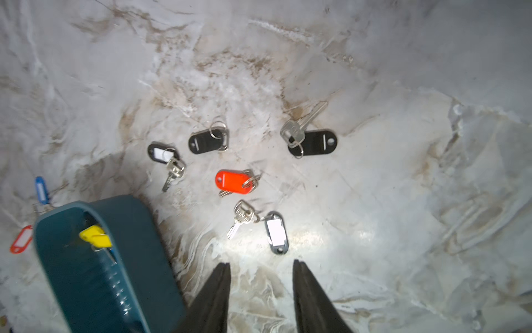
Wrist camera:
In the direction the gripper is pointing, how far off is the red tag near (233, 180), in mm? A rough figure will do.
127 mm
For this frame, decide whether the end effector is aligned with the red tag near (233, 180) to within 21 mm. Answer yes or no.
No
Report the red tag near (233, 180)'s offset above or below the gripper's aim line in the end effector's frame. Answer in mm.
Down by 25 mm
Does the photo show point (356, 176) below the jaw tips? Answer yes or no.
No
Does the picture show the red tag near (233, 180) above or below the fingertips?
Above
